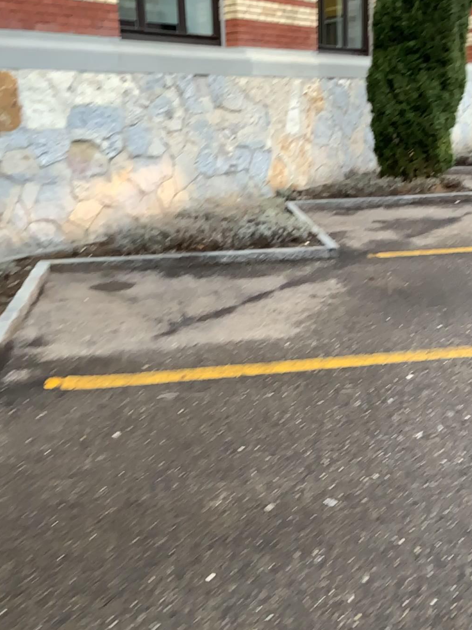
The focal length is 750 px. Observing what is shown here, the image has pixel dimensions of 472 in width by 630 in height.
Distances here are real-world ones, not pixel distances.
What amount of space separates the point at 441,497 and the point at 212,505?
2.59 feet

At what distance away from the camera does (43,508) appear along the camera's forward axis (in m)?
2.63

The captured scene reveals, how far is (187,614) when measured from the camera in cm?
207

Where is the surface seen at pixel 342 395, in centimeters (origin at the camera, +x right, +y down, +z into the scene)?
(49, 37, 345)

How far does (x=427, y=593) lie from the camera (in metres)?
2.10

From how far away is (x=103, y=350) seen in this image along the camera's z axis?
13.6 feet

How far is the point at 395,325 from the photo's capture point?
4.32m

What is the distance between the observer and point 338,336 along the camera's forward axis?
4203mm

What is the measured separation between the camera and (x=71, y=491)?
2.74 m

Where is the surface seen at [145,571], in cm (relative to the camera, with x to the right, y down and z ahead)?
(-27, 76, 226)

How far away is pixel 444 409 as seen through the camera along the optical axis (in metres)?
3.21

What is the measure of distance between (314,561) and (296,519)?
235mm

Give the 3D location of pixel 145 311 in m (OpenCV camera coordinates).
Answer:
(-0.57, -0.02, 4.73)

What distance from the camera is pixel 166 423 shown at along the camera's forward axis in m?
3.26
